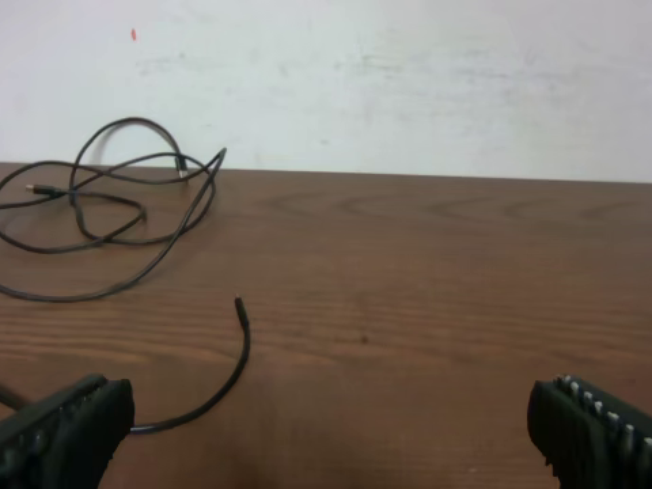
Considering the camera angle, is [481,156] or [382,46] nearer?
[382,46]

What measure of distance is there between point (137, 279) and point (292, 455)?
0.719 ft

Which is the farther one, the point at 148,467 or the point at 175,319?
the point at 175,319

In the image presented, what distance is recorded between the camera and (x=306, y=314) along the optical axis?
14.32 inches

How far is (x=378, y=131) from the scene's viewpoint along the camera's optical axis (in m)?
0.58

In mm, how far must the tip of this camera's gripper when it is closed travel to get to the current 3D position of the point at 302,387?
216

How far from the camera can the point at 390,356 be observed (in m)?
0.33

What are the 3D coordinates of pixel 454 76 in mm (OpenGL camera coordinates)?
(161, 211, -550)

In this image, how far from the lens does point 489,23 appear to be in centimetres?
52.1

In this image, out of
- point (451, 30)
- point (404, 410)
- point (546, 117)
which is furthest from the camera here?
point (546, 117)

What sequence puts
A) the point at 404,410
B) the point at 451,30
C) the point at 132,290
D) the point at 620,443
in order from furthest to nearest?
the point at 451,30
the point at 132,290
the point at 404,410
the point at 620,443

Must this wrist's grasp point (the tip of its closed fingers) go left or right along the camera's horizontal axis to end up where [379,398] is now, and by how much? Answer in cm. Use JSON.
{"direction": "right", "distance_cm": 3.5}

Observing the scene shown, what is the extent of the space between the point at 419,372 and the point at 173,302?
0.678 feet

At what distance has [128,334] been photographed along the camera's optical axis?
1.103ft

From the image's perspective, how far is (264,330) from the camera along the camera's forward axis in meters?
0.35

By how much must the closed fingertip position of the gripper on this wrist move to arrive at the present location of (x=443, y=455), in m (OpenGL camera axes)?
(0.069, -0.093, -0.167)

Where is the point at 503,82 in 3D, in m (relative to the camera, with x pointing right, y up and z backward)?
(0.226, 0.207, -0.555)

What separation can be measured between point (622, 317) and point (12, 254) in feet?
1.83

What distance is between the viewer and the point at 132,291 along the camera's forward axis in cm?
38.1

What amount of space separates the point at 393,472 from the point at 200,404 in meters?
0.13

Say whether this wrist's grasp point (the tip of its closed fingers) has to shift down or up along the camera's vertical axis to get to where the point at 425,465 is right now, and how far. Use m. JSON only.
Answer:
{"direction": "down", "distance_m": 0.096}

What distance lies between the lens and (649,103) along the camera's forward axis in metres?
0.57

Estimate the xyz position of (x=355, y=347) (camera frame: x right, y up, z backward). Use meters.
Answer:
(0.022, -0.078, -0.336)

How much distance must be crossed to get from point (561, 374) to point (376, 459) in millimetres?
159

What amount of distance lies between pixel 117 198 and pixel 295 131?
0.23 m

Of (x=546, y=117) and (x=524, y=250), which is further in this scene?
(x=546, y=117)

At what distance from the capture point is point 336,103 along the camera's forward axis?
56.4 cm
